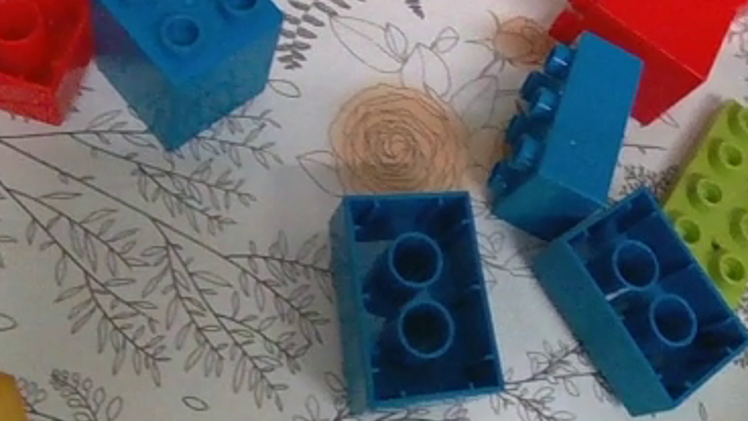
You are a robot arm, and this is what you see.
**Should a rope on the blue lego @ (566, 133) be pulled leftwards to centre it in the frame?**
yes

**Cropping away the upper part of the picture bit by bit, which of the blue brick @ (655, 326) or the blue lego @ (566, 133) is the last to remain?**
the blue brick

